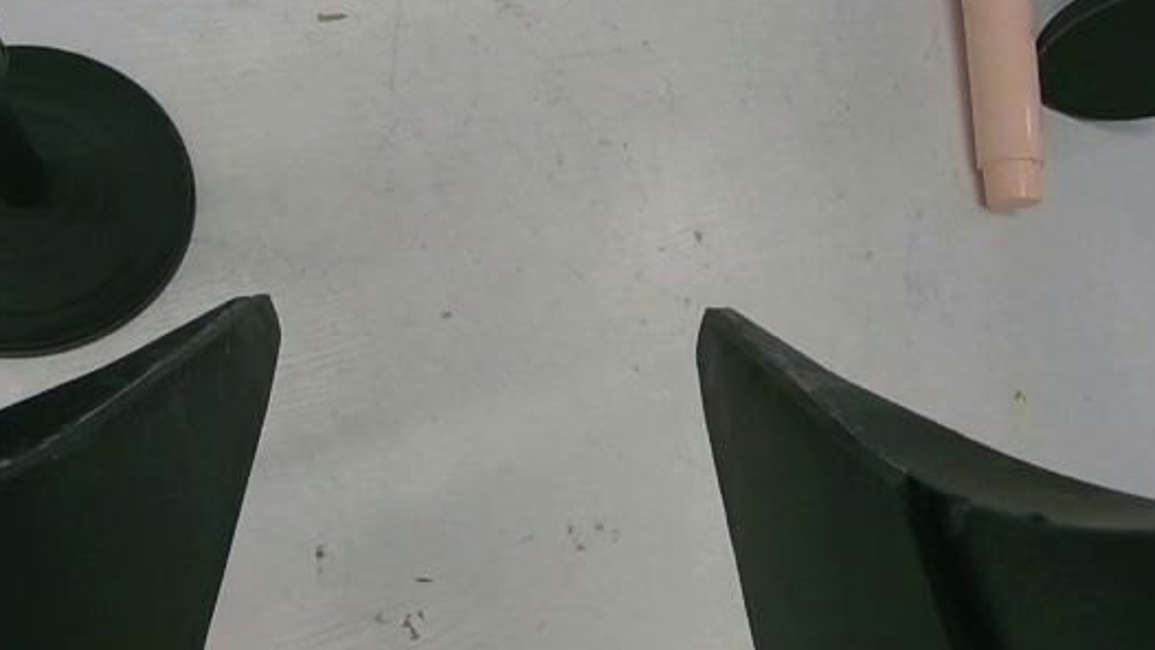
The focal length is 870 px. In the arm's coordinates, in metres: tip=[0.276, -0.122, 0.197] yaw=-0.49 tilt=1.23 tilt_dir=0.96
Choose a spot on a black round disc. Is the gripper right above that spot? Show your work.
Black round disc: pixel (1127, 53)
Where the gripper would land: (332, 421)
Offset right in the picture ≈ 0.383 m
Offset up in the picture ≈ 0.198 m
Picture right, in the arm's axes = (cos(yaw), sin(yaw)) = (cos(-0.49), sin(-0.49)) = (0.882, -0.471)
Picture up, in the arm's axes = (-sin(yaw), cos(yaw)) = (0.471, 0.882)
Move = offset right * picture right + offset up * picture up = 0.383 * (0.882, -0.471) + 0.198 * (0.471, 0.882) = (0.431, -0.006) m
Goal = tip + move = (0.276, -0.122) + (0.431, -0.006) = (0.707, -0.128) m
Distance to move = sqrt(0.431^2 + (-0.006)^2) = 0.431 m
Lined up (within 0.02 m)? 0.431 >= 0.02, so no
